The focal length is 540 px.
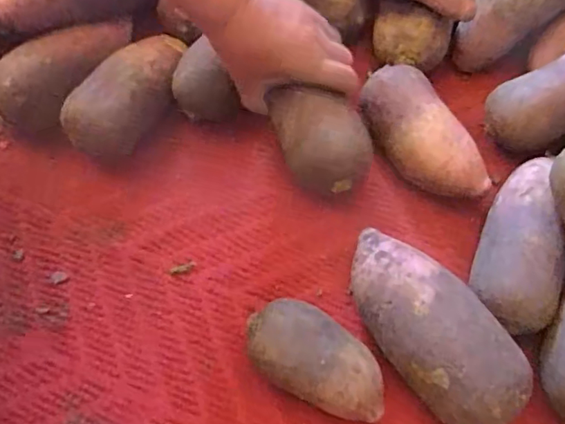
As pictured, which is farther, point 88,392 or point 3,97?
point 3,97

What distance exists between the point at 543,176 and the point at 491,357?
17.4 centimetres

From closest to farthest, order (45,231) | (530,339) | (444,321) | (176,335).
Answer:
(444,321) < (530,339) < (176,335) < (45,231)

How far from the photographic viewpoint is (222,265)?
1.583 ft

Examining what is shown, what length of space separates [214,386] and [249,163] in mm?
200

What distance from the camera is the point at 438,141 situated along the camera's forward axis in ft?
1.491

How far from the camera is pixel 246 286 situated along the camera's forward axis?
473 mm

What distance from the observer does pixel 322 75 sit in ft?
1.447

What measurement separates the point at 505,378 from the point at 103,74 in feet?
1.353

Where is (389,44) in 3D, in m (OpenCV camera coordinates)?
(0.105, -0.163, 0.514)

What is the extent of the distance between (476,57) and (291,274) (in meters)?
0.299

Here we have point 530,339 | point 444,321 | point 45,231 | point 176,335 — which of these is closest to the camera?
point 444,321

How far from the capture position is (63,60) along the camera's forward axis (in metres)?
0.508

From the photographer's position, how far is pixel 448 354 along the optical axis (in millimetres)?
365

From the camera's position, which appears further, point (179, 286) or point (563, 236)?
point (179, 286)

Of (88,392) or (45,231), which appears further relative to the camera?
(45,231)

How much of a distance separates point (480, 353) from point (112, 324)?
0.296 m

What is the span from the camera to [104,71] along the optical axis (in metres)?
0.493

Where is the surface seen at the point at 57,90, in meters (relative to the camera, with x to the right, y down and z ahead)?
(-0.204, -0.111, 0.510)

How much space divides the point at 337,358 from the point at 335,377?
0.013 m

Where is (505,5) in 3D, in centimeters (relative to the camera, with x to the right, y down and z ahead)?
(20.9, -19.3, 48.4)

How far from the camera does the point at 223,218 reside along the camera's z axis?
0.499 metres

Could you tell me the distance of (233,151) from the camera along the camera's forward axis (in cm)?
51.6
